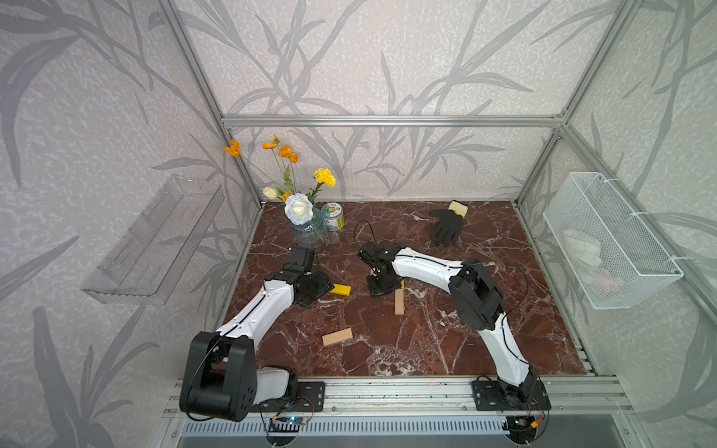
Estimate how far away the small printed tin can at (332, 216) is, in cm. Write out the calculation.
Endpoints: (332, 201), (332, 232)
Real size ≈ 12.3 cm
Apparent size = 232 − 201 = 31 px
Focal length ≈ 270 px
Distance = focal length × real size / apparent size = 270 × 12.3 / 31 = 107.1 cm
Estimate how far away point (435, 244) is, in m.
1.091
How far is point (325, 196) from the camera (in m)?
1.257
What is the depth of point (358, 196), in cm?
126.2
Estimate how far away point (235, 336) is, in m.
0.445
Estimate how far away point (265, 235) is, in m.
1.121
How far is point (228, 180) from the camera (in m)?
1.050
